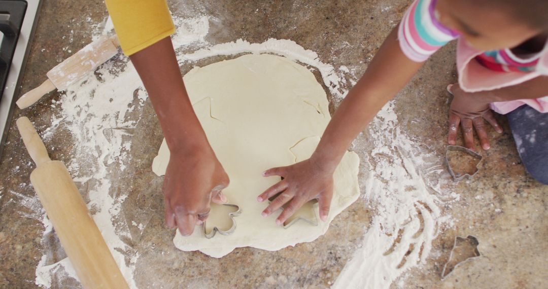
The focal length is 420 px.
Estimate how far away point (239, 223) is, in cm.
62.8
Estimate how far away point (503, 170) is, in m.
0.669
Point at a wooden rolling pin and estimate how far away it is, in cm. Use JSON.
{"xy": [73, 69], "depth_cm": 70.3}
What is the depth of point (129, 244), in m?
0.653
